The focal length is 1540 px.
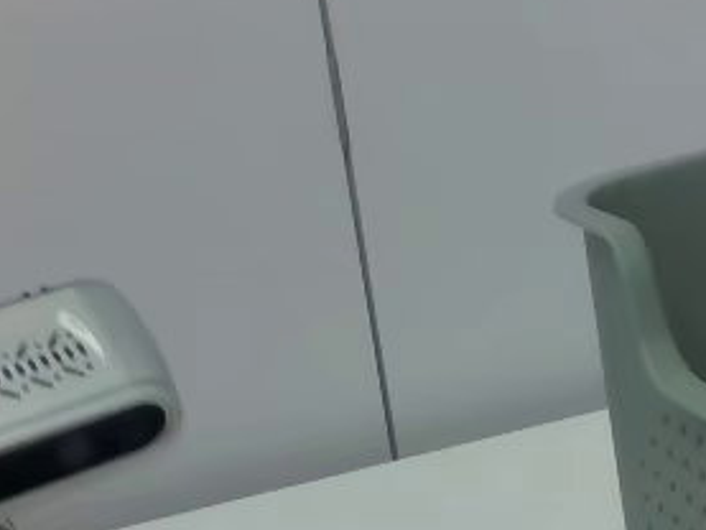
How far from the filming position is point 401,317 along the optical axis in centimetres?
84.1

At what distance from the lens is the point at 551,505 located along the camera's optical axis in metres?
0.732

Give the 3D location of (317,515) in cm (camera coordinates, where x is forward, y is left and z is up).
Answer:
(76.3, 1.8, -12.5)

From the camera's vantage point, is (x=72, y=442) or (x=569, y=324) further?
(x=569, y=324)

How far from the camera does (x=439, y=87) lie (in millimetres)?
817

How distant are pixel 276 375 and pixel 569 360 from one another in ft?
0.551

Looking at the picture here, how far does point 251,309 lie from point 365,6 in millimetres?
168

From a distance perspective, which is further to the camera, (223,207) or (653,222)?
(223,207)

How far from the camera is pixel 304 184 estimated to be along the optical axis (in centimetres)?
81.3

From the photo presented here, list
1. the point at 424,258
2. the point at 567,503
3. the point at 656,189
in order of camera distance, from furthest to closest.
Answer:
the point at 424,258 → the point at 567,503 → the point at 656,189

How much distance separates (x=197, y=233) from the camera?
0.806 metres

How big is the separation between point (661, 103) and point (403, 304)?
177mm

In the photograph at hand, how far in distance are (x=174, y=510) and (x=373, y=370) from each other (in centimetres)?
13.3

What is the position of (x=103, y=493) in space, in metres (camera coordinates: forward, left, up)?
(0.826, 0.134, -0.123)

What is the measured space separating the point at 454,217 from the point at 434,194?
1.7 cm

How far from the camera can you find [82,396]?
1.186 feet

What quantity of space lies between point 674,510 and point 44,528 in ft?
1.563

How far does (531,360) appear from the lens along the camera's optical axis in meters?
0.864

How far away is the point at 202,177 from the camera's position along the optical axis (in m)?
0.800

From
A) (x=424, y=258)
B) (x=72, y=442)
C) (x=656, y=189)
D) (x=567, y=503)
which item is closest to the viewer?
(x=72, y=442)

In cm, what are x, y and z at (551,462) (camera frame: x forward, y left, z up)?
(78.7, -10.2, -10.1)

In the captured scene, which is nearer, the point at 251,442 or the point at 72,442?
the point at 72,442

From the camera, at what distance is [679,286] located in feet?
1.632
